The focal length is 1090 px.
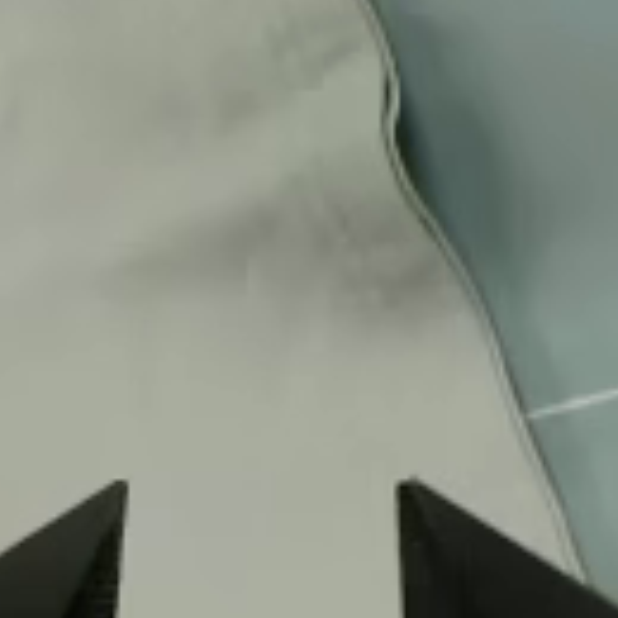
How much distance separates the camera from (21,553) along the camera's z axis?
15.6 centimetres

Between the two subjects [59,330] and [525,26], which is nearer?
[525,26]

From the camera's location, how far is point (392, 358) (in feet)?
0.790

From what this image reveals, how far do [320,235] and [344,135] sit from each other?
2.3 cm

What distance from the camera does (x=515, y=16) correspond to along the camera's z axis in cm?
20.6

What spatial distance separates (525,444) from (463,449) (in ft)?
0.046

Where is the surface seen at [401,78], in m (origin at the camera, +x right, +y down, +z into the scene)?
(0.019, -0.047, 0.222)

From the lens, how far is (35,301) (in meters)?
0.294

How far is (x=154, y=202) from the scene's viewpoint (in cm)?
26.3

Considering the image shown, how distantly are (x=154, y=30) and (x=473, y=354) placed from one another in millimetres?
104

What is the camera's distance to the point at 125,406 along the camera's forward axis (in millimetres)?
287

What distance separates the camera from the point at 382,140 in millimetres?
227

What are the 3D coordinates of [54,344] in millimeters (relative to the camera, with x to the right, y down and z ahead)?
(-70, 10, 295)

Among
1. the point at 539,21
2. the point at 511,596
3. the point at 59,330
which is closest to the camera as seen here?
the point at 511,596

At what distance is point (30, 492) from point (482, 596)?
19.7 cm

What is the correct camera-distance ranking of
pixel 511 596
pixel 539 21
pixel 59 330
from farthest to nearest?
pixel 59 330
pixel 539 21
pixel 511 596

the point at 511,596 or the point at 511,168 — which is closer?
the point at 511,596

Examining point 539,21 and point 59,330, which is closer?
point 539,21

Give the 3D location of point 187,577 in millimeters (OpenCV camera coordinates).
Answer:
(-32, 72, 290)

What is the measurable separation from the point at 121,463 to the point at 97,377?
2.4 centimetres

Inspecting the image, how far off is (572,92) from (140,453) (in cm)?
14.8

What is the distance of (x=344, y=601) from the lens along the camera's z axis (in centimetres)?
26.6

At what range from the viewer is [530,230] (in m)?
0.217
